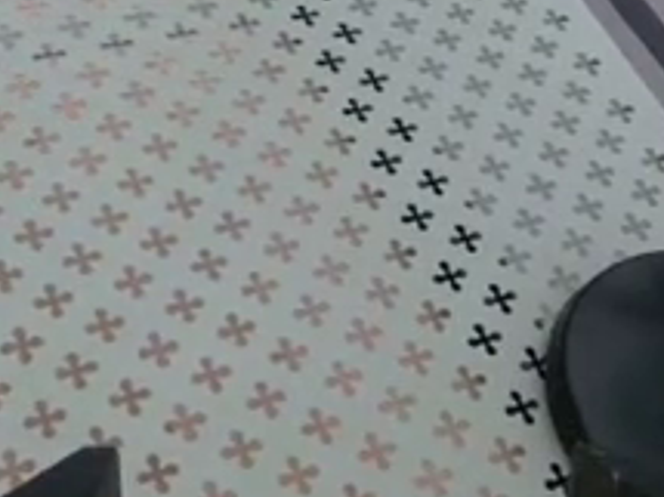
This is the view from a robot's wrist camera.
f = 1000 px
the spot at 523,424 camera depth ... 0.19 m
lens-to-spot at 650,66 distance ... 1.79 m
the spot at 560,396 camera range ... 0.19 m
est. distance the spot at 47,304 to the spot at 523,424 ... 0.09 m
